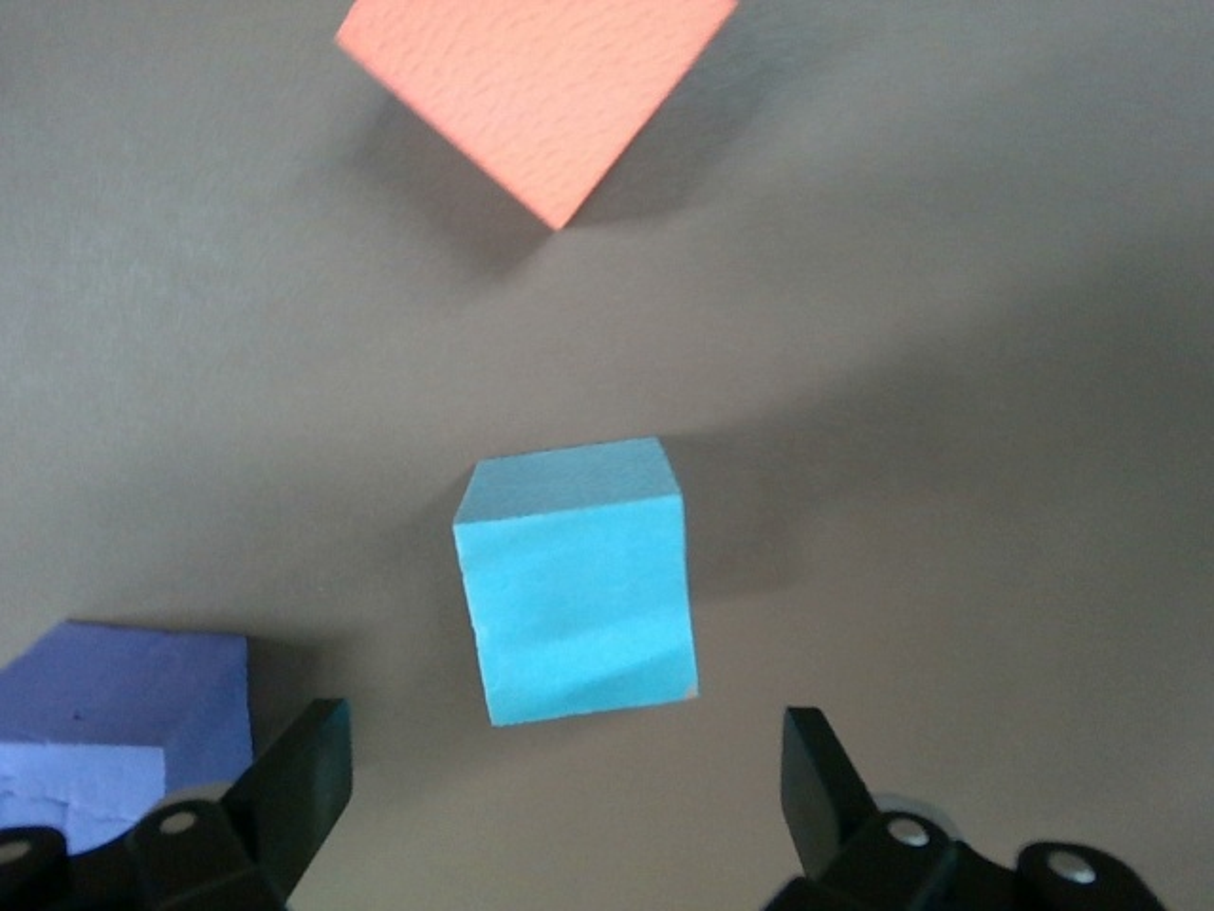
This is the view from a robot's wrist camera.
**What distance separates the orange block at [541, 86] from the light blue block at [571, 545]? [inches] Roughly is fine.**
4

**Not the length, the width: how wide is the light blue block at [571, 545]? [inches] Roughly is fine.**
2

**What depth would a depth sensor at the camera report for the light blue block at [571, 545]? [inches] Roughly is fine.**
7

